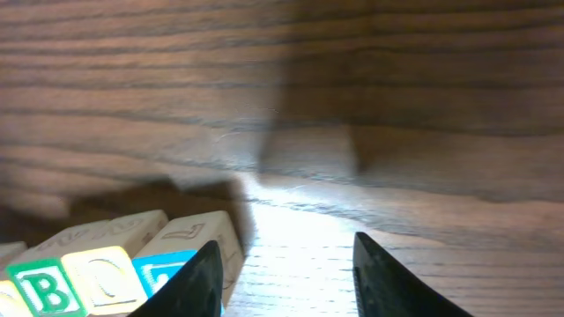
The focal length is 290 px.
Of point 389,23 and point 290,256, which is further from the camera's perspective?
point 290,256

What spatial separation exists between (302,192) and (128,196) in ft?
0.272

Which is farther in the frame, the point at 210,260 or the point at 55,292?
the point at 55,292

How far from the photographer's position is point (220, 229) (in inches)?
4.70

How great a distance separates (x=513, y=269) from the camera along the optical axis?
0.115 meters

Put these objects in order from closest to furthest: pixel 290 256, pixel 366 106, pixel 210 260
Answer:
pixel 210 260 < pixel 366 106 < pixel 290 256

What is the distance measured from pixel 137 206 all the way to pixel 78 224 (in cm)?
3.8

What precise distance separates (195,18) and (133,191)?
0.269 ft

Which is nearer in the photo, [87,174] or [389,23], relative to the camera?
[389,23]

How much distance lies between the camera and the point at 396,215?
0.117 m

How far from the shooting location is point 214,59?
0.111m

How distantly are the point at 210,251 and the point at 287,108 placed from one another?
59 mm

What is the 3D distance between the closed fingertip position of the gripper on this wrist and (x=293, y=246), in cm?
3.5

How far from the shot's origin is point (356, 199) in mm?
118

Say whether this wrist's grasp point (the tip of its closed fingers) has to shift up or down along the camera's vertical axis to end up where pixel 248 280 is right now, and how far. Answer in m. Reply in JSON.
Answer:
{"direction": "down", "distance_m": 0.025}

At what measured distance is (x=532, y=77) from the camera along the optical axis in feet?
0.313

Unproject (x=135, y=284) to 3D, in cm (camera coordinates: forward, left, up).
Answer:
(11.0, 5.6, -5.0)

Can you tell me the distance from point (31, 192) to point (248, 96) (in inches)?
4.94

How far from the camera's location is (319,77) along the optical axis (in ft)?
0.349

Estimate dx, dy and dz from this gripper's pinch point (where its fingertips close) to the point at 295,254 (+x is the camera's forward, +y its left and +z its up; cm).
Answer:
(3.5, -0.8, -0.9)

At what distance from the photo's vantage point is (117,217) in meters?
0.140

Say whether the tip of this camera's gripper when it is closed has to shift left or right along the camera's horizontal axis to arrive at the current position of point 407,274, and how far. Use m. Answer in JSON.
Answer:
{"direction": "right", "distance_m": 0.030}

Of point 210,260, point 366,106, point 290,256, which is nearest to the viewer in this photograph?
point 210,260

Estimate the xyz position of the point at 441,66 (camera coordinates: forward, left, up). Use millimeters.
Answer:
(99, -57, 32)

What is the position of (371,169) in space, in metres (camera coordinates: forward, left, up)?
(0.113, -0.036, -0.005)

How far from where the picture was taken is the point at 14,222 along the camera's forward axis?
5.98 inches

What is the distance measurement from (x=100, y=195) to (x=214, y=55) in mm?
89
